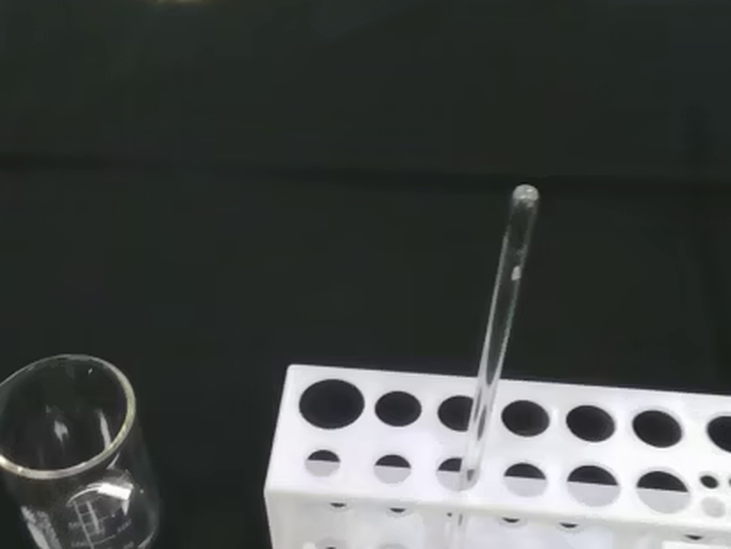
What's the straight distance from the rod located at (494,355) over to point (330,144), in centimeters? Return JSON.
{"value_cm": 38.7}
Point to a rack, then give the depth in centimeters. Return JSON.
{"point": [544, 548], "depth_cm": 51.7}
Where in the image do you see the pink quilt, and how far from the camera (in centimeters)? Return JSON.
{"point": null, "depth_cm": null}
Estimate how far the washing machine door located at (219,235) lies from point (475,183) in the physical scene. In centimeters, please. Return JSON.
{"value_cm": null}
